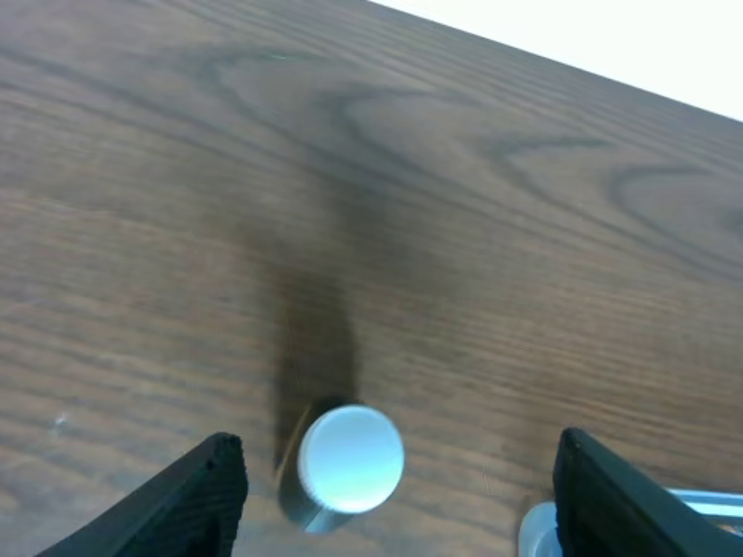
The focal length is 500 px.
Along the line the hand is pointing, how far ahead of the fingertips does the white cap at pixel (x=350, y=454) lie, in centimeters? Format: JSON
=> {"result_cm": 3.7}
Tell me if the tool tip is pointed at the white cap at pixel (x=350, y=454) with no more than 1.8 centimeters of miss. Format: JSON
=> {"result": false}
